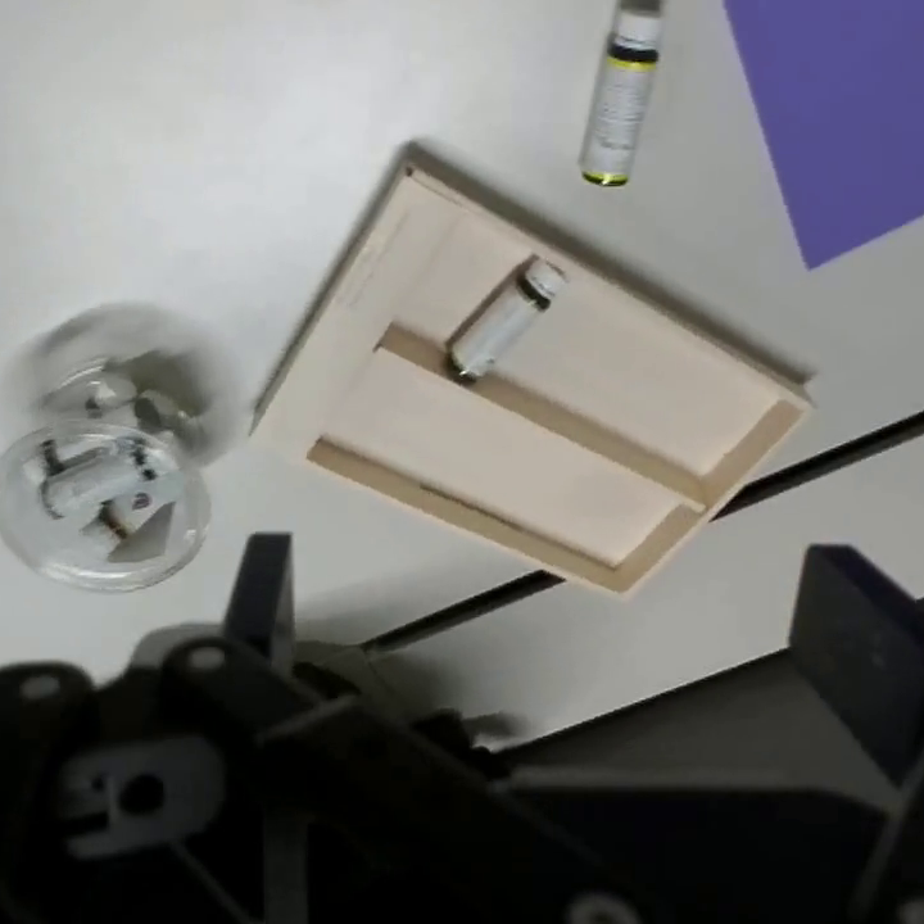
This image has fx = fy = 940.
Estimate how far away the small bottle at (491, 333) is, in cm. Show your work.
True size ≈ 8.0 cm
Edge pixels: (453, 373), (555, 268)
Size in pixels = √((555 − 453)² + (373 − 268)²) = 146 px
Depth = focal length × true size / size in pixels = 940 × 8.0 / 146 = 51.5 cm
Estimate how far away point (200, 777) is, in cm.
11.5
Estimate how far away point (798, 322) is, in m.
0.555
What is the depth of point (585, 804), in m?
0.094
